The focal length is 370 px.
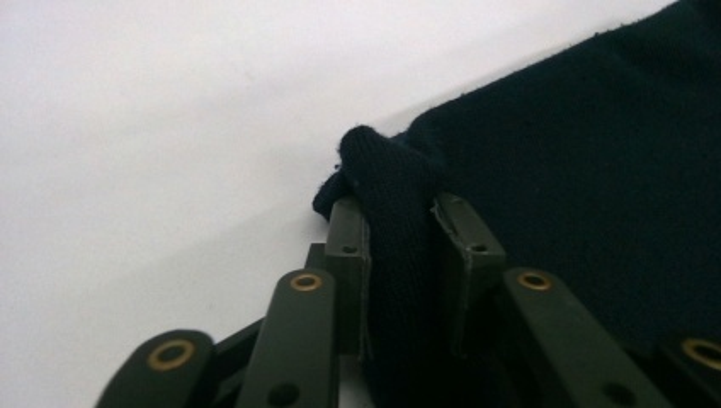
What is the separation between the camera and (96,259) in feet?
0.327

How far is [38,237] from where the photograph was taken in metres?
0.100

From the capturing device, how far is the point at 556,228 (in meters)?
0.116

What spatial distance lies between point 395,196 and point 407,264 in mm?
17

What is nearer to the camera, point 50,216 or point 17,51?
point 50,216

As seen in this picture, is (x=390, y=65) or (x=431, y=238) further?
(x=390, y=65)

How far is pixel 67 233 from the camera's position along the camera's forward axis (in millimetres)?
101

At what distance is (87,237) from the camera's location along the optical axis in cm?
10.2

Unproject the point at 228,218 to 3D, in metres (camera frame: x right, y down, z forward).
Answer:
(-0.040, 0.004, 0.112)

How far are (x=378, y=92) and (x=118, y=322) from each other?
116 mm

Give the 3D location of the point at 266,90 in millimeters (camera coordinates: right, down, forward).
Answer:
(-36, -43, 139)

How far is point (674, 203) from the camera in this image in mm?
135

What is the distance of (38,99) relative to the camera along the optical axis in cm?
12.0

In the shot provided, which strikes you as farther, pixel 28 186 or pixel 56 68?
pixel 56 68

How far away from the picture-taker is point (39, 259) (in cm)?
9.7

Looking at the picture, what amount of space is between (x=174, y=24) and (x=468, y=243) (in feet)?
0.474

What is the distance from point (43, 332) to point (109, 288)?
0.053 feet

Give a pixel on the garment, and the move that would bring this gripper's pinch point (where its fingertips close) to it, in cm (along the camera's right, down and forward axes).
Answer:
[597, 189], offset (7.5, -1.3, 1.8)
